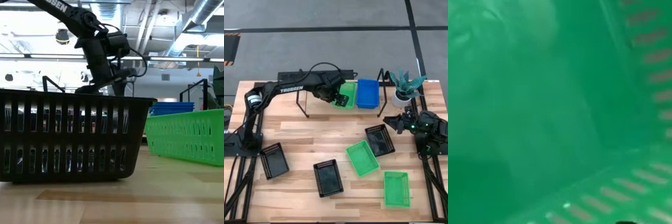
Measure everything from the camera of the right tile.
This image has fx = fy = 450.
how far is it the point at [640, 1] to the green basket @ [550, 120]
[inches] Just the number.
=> 2.0
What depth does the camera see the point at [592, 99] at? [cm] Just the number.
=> 17.5
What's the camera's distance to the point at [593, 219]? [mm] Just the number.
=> 150
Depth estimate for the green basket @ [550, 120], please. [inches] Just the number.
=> 6.6
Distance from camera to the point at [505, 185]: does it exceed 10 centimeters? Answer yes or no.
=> Yes.
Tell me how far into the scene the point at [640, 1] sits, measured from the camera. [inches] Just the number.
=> 6.7
